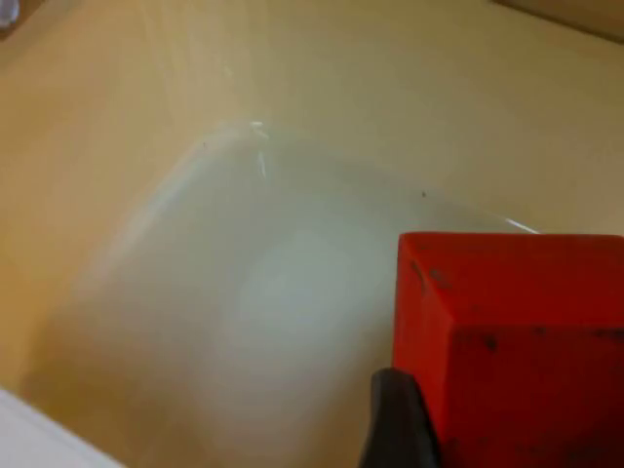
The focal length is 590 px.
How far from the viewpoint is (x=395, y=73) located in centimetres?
29.8

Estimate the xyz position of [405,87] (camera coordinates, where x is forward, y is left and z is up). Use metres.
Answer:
(0.302, -0.048, 0.083)

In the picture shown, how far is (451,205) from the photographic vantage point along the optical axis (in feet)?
1.134

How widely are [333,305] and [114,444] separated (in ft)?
0.405

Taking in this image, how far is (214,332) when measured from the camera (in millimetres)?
301

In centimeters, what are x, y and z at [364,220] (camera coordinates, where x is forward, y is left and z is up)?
(34.0, -3.1, 1.7)

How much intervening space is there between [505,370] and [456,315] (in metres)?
0.010

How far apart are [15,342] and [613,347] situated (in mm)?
278

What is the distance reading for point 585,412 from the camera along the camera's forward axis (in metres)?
0.088

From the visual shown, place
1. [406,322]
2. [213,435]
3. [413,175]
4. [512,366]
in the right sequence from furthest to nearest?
[413,175]
[213,435]
[406,322]
[512,366]

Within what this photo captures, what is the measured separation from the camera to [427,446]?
0.084m

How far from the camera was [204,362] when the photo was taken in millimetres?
293

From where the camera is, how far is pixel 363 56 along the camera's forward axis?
0.300 meters

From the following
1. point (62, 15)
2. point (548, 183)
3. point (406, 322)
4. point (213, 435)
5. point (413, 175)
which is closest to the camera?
point (406, 322)

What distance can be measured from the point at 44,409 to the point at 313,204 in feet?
0.570

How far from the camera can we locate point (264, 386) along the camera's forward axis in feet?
0.943

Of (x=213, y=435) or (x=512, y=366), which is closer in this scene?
(x=512, y=366)

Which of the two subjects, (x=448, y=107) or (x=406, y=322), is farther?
(x=448, y=107)

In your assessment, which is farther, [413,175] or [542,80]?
[413,175]

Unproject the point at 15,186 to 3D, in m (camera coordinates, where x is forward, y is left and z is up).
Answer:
(0.247, 0.122, 0.027)

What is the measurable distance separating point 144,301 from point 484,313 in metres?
0.247

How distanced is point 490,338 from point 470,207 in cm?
26.8

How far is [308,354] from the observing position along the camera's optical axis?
29.7cm
